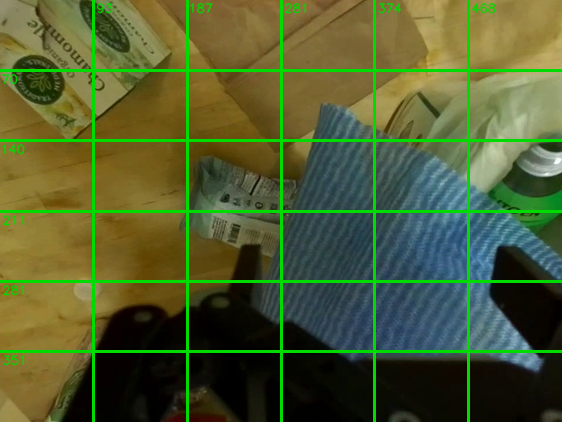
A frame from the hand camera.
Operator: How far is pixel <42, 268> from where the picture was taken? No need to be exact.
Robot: The depth is 50 centimetres.
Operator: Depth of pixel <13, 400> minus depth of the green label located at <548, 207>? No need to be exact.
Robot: Around 35 centimetres, I think.
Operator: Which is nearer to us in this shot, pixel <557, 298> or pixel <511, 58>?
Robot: Pixel <557, 298>.
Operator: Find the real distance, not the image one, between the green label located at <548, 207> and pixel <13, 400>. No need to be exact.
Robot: Around 70 centimetres, point to point.
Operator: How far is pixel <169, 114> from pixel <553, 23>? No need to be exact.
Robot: Roughly 35 centimetres in a straight line.
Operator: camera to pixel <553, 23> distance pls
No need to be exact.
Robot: Maybe 37 centimetres.
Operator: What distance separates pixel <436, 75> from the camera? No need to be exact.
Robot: Pixel <436, 75> sits about 39 centimetres away.
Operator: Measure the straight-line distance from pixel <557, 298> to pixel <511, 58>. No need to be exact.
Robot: Approximately 34 centimetres.
